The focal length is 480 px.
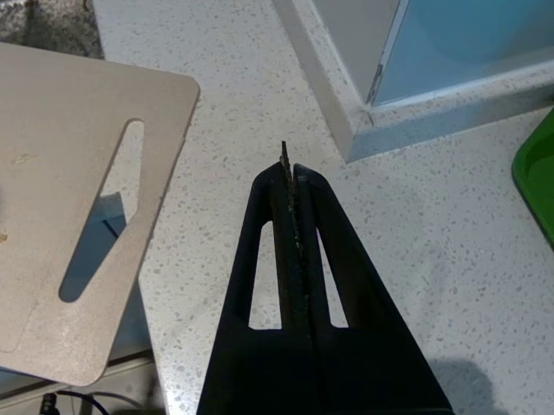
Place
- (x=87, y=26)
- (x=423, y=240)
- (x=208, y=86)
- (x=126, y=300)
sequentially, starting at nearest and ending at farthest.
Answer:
(x=126, y=300), (x=423, y=240), (x=208, y=86), (x=87, y=26)

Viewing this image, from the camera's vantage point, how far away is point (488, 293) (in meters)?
0.34

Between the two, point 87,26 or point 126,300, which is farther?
point 87,26

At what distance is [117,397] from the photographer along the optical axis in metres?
1.09

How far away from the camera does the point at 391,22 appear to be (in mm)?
283

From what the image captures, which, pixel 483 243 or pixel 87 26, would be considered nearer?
pixel 483 243

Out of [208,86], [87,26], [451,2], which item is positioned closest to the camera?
[451,2]

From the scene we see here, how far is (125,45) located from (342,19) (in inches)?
7.62

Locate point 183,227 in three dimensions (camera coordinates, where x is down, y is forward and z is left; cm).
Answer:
(1.4, 34.9, 7.0)

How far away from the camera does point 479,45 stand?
0.33 m

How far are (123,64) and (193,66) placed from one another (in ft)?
0.19

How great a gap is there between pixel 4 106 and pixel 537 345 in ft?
1.43

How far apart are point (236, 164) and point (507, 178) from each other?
20.9 cm

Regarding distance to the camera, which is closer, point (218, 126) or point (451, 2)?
point (451, 2)

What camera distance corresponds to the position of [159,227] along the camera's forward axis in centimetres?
34.8

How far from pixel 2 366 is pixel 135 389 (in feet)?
2.94

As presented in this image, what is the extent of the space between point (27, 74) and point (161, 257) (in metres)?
0.20

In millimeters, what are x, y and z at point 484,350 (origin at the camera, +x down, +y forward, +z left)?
(94, 327, -136)

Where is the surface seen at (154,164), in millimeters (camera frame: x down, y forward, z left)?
(-33, 364, 95)

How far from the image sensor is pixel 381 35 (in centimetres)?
29.8

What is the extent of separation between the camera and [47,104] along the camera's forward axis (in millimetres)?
378

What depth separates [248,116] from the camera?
0.39m

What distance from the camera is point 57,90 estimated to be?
38.4cm
